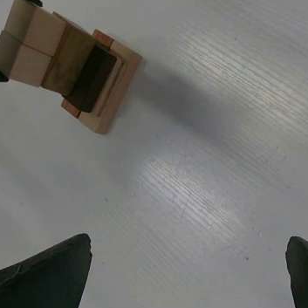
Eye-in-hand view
1. Tell me whether the tower at pixel column 71, row 64 is left or right of the end effector.
Options: left | right
left
2. The tower at pixel column 71, row 64: how far in front of the fingers, along the direction the hand points?
Options: 32.4 inches | 65.1 inches | 16.1 inches | 8.0 inches
8.0 inches
